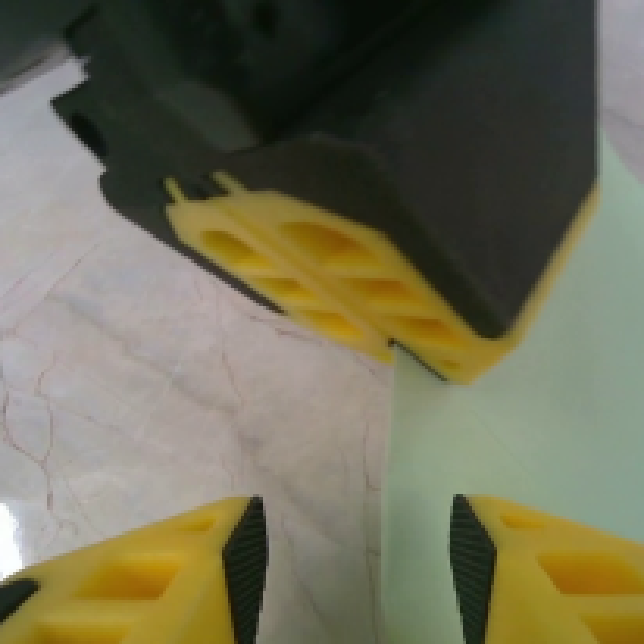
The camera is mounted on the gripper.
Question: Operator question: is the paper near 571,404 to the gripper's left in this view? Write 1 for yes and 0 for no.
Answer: 0

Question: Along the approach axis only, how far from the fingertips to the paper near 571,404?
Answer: Approx. 51 mm.

